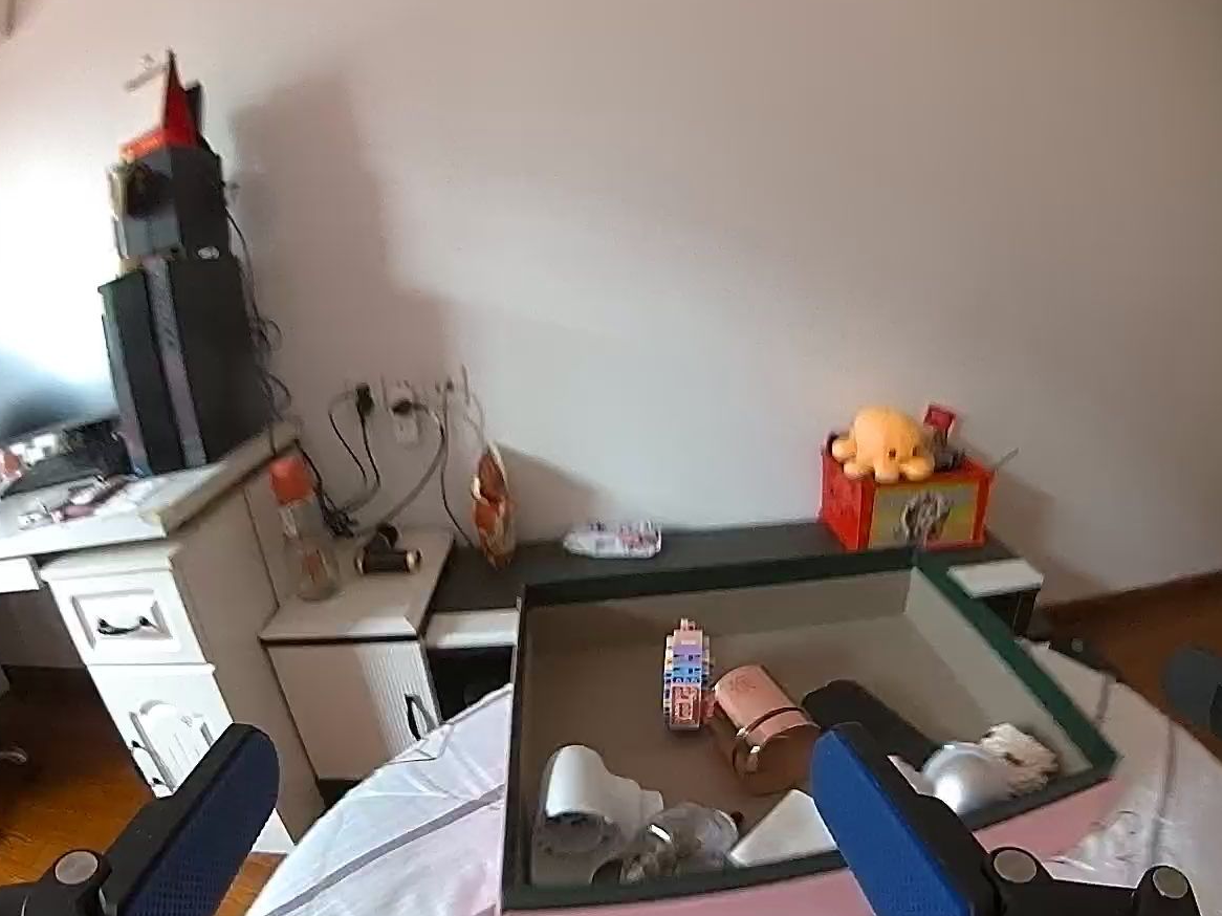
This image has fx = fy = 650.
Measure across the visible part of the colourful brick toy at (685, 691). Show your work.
Physical span ~ 6.0 cm
Edge pixels: (684, 731), (687, 620)
Span in the image = sqrt((687 - 684)**2 + (731 - 620)**2) = 111 px
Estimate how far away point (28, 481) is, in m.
1.142
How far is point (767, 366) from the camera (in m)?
1.201
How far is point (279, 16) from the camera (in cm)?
93.6
